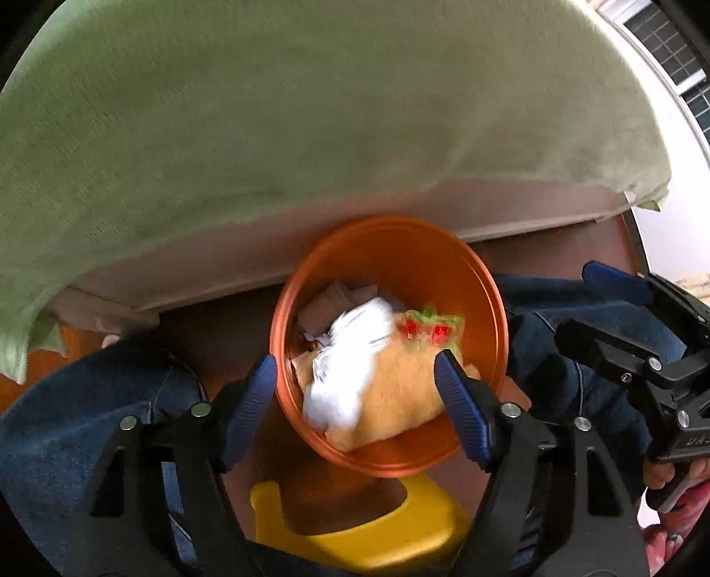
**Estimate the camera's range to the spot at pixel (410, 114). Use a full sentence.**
The spot at pixel (410, 114) is at a depth of 10.2 cm.

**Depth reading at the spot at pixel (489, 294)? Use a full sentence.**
From where the picture was taken, the spot at pixel (489, 294) is about 26.7 cm away.

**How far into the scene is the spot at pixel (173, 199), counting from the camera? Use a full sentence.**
Along the camera's viewing axis, the spot at pixel (173, 199) is 10.5 cm out.

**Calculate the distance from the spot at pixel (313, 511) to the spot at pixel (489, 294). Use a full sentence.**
The spot at pixel (489, 294) lies at a distance from the spot at pixel (313, 511) of about 48.7 cm.

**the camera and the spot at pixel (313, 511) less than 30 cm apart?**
No

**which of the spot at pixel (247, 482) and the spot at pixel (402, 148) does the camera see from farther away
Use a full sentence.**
Of the spot at pixel (247, 482) and the spot at pixel (402, 148), the one farther from the camera is the spot at pixel (247, 482).

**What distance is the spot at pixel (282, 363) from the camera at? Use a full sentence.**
Along the camera's viewing axis, the spot at pixel (282, 363) is 19.2 cm out.

